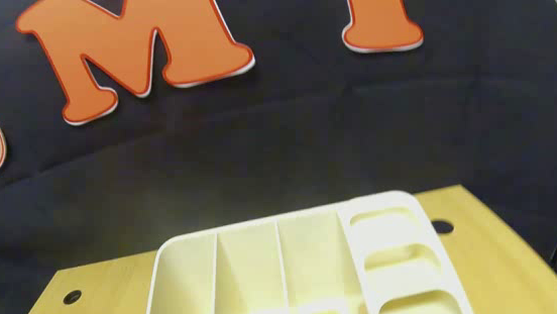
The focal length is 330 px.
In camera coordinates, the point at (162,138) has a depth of 570 millimeters.
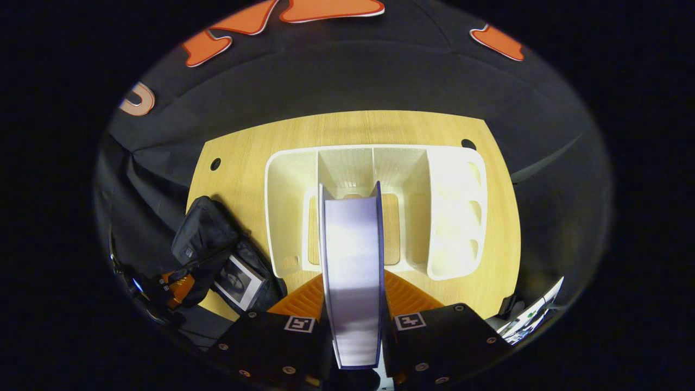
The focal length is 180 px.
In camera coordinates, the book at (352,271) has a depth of 100 millimeters.
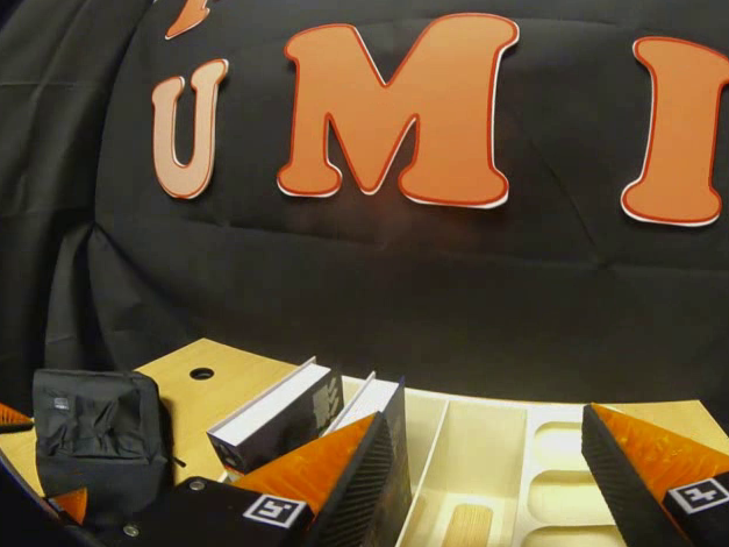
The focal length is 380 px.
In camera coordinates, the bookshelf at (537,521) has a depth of 180 millimeters.
